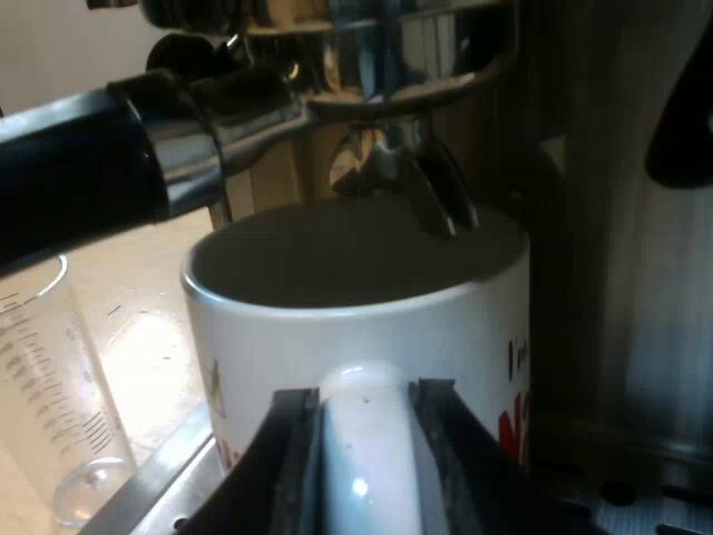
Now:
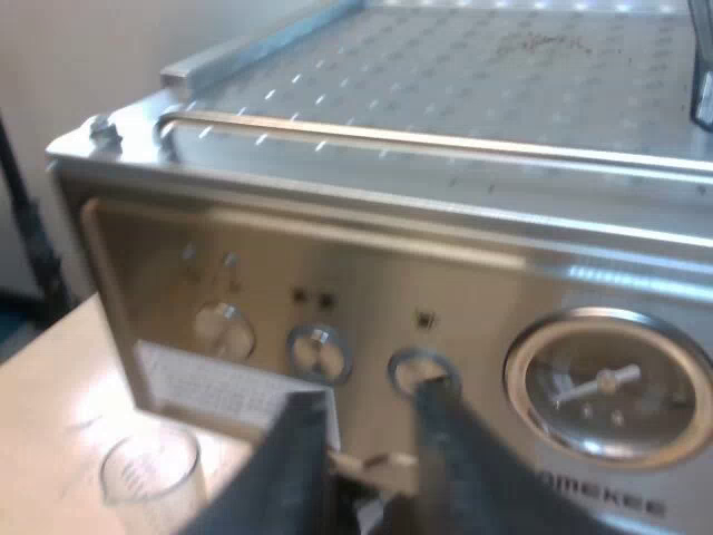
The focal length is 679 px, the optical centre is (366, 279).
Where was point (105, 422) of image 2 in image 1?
hidden
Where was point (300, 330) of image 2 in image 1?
out of view
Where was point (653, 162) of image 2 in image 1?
out of view
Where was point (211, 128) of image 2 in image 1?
out of view
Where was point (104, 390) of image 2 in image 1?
hidden
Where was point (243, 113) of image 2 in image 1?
out of view
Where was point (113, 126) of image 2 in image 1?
out of view
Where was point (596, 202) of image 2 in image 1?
out of view
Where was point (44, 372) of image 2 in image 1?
out of view
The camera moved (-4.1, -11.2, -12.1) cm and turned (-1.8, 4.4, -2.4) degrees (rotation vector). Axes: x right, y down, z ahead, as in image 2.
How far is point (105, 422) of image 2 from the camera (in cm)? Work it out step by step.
Match in image 1: hidden, so can't triangulate
Estimated depth ≈ 54.9 cm
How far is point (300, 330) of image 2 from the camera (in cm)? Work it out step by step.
Match in image 1: out of view, so can't triangulate
Estimated depth ≈ 18.4 cm
